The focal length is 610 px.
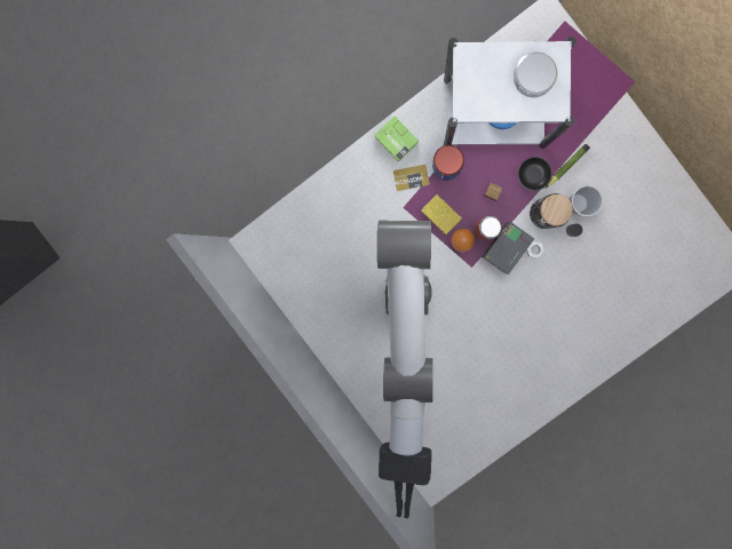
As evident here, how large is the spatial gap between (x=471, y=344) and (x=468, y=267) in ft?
0.662

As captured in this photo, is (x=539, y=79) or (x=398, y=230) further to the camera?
(x=539, y=79)

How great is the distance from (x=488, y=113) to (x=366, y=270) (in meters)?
0.524

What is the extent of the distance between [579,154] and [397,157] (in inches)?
17.98

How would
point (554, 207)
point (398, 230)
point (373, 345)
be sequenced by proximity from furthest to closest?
point (373, 345) > point (554, 207) > point (398, 230)

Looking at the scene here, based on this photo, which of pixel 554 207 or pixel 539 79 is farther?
pixel 554 207

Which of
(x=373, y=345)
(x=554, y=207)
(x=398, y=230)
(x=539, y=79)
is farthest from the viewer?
(x=373, y=345)

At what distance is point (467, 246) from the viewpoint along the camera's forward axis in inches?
59.46

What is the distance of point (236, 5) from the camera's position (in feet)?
7.764

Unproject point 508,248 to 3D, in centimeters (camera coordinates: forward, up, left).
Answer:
(147.8, 6.3, -34.9)

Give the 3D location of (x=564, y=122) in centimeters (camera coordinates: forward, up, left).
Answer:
(125.7, 31.7, -41.5)

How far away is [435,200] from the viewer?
1.539 m

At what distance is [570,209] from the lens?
4.576ft

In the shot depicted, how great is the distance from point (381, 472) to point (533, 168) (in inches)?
32.68

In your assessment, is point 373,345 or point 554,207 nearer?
point 554,207

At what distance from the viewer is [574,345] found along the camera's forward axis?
1546mm

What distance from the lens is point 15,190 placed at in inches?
97.51

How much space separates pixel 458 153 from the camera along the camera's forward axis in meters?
1.444

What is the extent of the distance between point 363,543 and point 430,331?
1248mm

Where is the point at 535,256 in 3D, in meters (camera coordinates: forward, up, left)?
(1.525, 0.045, -0.430)

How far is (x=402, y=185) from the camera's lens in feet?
5.144

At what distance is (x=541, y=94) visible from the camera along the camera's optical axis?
1229 millimetres

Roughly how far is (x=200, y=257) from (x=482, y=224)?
0.638 metres
